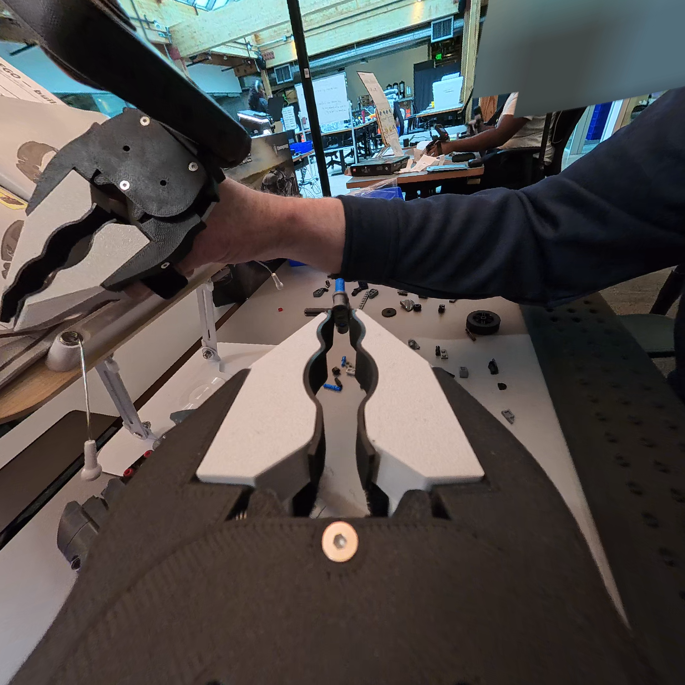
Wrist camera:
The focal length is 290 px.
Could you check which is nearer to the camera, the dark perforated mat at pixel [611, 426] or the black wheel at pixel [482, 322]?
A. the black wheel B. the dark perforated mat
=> B
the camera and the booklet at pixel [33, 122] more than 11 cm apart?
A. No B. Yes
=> B
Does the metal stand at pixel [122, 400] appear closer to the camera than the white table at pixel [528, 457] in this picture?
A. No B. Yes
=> A
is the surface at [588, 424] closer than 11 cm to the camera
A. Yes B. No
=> B
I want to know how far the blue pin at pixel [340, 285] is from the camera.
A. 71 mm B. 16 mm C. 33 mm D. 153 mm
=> D
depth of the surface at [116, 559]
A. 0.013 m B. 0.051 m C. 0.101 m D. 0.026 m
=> B
